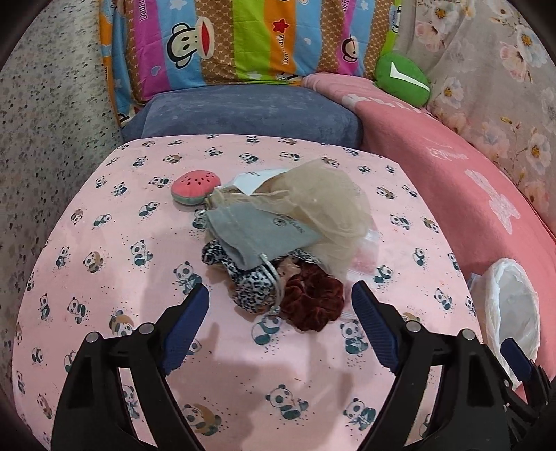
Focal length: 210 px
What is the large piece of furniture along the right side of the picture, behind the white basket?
a pink-covered sofa
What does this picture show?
A pile of small cloth items sits on a pale pink surface with a black-and-white print, with black gripper fingers in front and sofas behind.
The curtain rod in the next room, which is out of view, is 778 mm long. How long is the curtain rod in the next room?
The curtain rod is 778 mm long.
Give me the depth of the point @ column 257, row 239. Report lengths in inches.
I'd say 7.1 inches.
